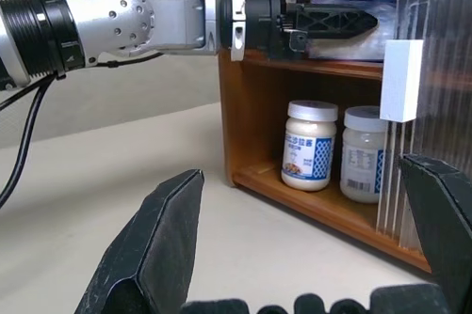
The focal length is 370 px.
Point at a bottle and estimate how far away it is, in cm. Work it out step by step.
Position in the image: (310, 125)
Edge pixels: (304, 190), (314, 100)
Size in pixels = √((314 - 304)² + (190 - 100)²) = 91 px
True size ≈ 9.9 cm
Depth = focal length × true size / size in pixels = 370 × 9.9 / 91 = 40.3 cm
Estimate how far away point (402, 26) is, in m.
0.272
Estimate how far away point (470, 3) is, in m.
0.240
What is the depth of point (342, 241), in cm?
36.1
